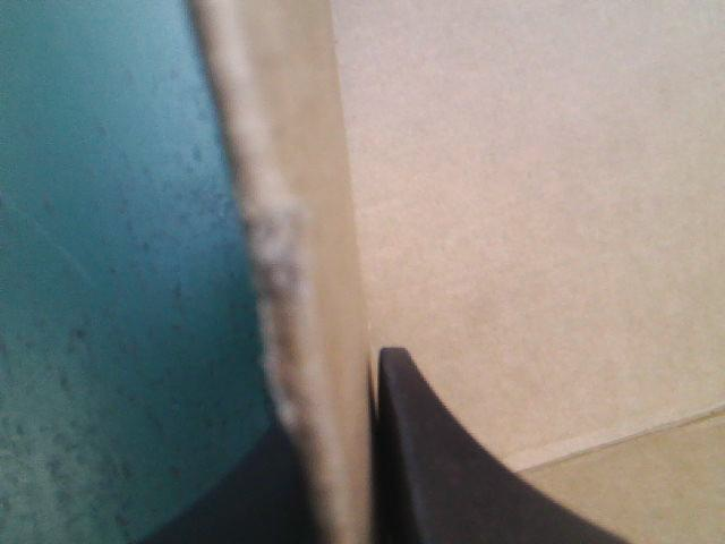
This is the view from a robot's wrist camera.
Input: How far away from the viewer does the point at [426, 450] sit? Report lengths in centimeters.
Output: It's about 8 cm away.
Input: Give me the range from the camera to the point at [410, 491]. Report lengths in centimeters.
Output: Its depth is about 7 cm.
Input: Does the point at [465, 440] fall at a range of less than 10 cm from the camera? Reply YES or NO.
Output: YES
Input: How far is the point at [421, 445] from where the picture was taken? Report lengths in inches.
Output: Approximately 3 in.
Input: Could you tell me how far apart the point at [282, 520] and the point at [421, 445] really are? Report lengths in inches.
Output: Looks like 1 in.
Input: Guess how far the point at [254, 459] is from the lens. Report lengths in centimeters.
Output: It's about 8 cm away.
